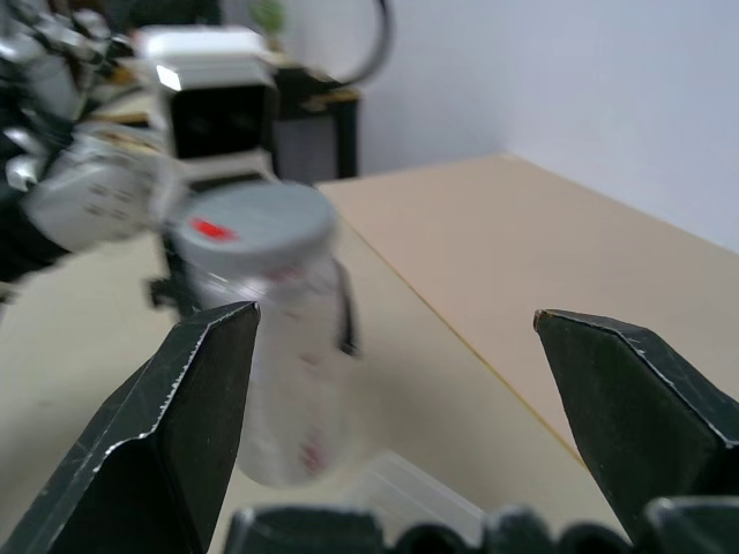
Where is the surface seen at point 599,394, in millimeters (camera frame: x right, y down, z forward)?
(42, 21, 79)

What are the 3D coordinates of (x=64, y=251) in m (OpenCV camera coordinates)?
(-0.164, -0.013, 0.249)

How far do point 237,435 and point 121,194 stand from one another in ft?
0.66

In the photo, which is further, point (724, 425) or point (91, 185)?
point (91, 185)

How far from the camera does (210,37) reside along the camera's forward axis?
0.17 metres

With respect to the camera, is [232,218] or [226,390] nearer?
[226,390]

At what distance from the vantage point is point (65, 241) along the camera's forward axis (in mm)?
243

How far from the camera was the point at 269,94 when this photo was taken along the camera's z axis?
17.7cm

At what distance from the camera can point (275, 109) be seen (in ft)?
0.60

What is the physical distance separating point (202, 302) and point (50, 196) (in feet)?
0.48

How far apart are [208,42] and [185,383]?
0.15 meters

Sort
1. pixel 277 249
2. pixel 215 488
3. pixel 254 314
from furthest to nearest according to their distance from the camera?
pixel 277 249
pixel 254 314
pixel 215 488

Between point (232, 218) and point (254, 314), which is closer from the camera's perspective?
point (254, 314)

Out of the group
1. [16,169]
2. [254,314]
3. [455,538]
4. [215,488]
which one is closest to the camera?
[455,538]

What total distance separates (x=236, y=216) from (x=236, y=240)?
0.01m

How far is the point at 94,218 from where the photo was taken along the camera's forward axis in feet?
0.79

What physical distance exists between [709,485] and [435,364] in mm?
330

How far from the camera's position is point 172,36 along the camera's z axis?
0.17 m

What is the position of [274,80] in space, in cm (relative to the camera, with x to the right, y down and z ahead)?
(-3.5, -7.8, 18.2)

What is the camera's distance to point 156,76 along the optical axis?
16.2 cm

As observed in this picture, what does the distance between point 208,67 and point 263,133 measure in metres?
0.03

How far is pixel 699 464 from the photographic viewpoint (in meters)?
0.06

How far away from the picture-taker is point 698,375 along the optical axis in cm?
6.5
